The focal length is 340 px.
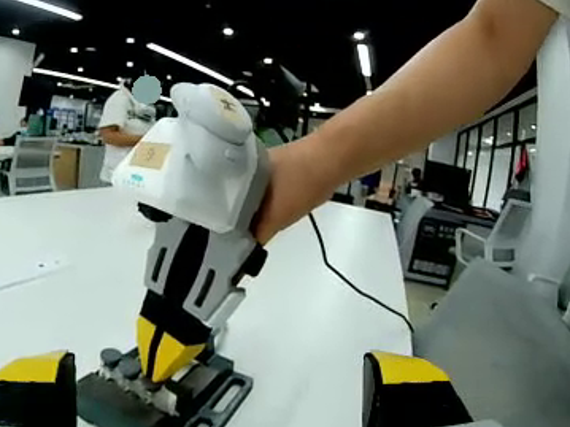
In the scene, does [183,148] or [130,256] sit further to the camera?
[130,256]

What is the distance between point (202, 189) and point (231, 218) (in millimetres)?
25

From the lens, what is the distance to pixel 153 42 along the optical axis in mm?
4962

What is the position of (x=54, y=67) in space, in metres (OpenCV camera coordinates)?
(-4.238, -2.878, 4.848)

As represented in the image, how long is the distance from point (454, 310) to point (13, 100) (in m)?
6.440

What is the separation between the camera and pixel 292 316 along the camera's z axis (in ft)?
1.699

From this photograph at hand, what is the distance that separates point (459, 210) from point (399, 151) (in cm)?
302.9

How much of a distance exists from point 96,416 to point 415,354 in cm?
43.6

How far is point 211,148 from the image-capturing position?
0.510ft

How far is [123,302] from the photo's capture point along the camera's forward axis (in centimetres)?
44.2

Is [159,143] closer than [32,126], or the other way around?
[159,143]

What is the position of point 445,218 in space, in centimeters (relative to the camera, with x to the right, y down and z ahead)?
(145.6, 4.0, 278.1)

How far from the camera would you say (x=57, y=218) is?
76.0 centimetres

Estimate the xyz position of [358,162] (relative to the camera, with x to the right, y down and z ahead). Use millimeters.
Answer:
(53, -35, 233)

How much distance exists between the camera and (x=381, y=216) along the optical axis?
1.742 meters

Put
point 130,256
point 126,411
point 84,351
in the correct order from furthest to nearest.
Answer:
point 130,256 > point 84,351 > point 126,411

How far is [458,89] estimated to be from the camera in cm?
22.3

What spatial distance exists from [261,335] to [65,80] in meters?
6.725

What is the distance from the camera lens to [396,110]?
0.228 metres

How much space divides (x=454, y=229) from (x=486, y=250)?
2.406ft

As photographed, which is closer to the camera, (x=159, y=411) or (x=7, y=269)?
(x=159, y=411)

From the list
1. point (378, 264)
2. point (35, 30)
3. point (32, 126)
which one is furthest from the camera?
point (35, 30)

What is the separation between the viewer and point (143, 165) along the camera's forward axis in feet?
0.535
